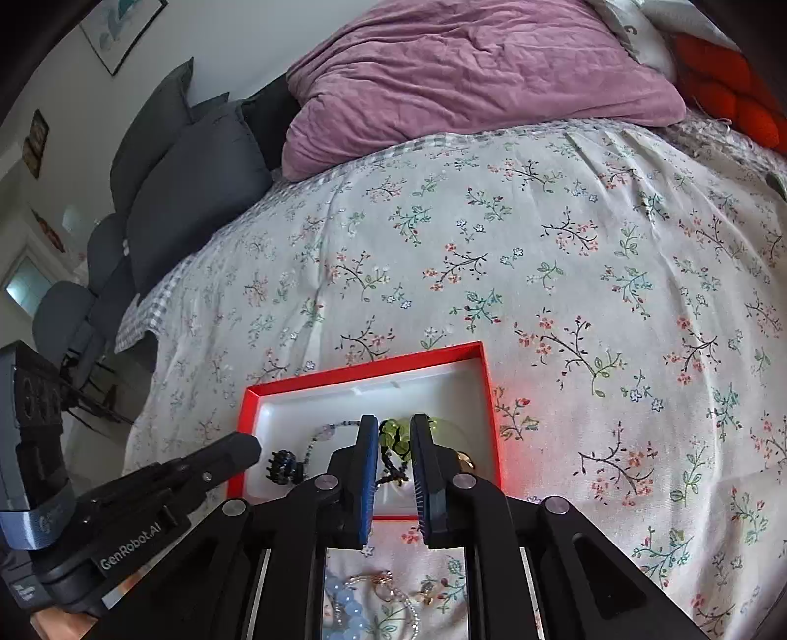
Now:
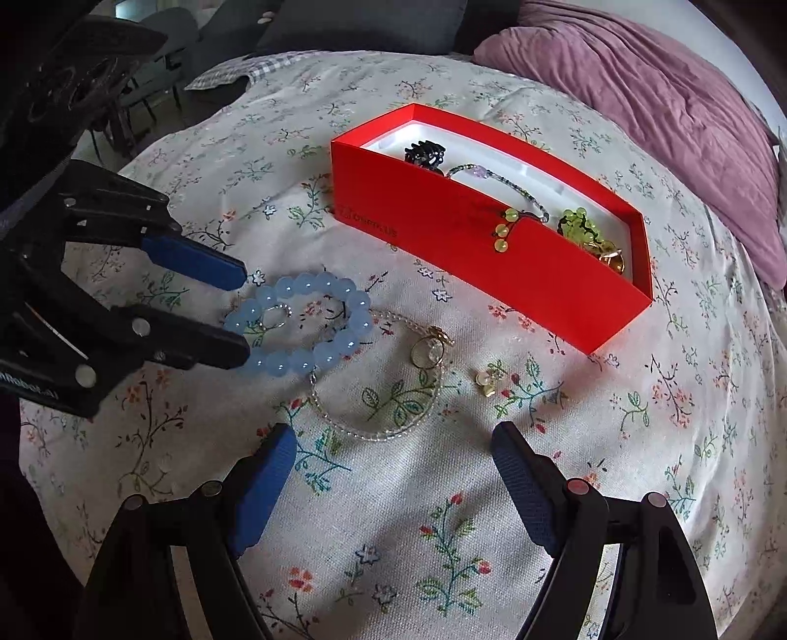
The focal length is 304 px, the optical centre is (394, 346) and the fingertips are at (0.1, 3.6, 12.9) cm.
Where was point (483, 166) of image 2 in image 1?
[327, 420]
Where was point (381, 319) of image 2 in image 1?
[348, 584]
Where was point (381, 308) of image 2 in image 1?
[345, 579]
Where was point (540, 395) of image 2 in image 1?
[467, 582]
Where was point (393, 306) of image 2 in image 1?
[346, 574]
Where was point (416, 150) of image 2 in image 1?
[274, 466]
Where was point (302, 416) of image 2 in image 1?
out of view
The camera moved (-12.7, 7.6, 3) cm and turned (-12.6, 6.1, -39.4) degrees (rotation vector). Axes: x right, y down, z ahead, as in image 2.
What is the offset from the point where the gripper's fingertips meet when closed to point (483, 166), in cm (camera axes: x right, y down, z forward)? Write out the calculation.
In image 1: (327, 420)
Lens distortion: too large to triangulate
Depth by eye ≈ 16.3 cm
Right of the camera ≈ 5.6 cm
Down from the camera ≈ -11.5 cm
From the fingertips = (right, down, depth) - fingertips = (5.6, -11.5, 16.3) - (0.1, 3.6, 12.9) = (5.5, -15.1, 3.4) cm
Between the fingers? no
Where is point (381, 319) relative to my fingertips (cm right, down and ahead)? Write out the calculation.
In image 1: (348, 584)
Lens distortion: too large to triangulate
Depth by eye ≈ 14.4 cm
Right of the camera = (x - centre x) × depth / focal length = (381 - 394) × 14.4 / 304 = -0.6 cm
Down from the camera = (y - centre y) × depth / focal length = (319 - 346) × 14.4 / 304 = -1.3 cm
From the fingertips = (right, down, depth) - fingertips = (-0.6, -1.3, 14.4) - (0.1, 3.6, 12.9) = (-0.7, -4.9, 1.5) cm
Between the fingers? no
